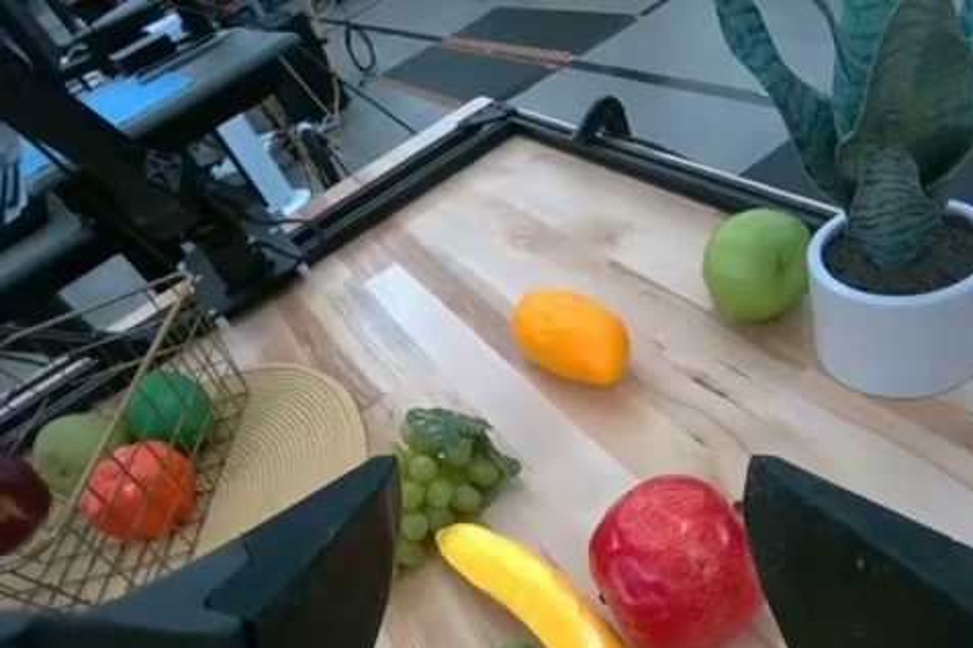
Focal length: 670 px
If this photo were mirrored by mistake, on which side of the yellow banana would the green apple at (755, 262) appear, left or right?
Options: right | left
left
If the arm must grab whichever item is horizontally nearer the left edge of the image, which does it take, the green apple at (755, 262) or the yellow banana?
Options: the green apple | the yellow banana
the yellow banana
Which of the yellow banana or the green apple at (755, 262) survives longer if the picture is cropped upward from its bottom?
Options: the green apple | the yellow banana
the green apple
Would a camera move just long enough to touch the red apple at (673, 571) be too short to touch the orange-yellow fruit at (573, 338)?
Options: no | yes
yes
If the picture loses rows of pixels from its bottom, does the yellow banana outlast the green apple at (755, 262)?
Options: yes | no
no
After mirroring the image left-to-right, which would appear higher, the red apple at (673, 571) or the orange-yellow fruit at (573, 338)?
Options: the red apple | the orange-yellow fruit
the orange-yellow fruit
